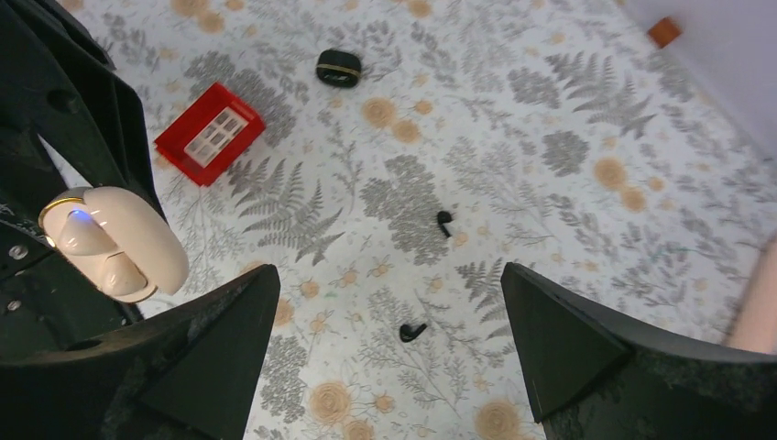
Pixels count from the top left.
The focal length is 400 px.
Query: Does the wireless bluetooth earbuds at pixel x=412, y=331 lie closer than 51 centimetres to the tips of the claw? Return a boolean.
Result: True
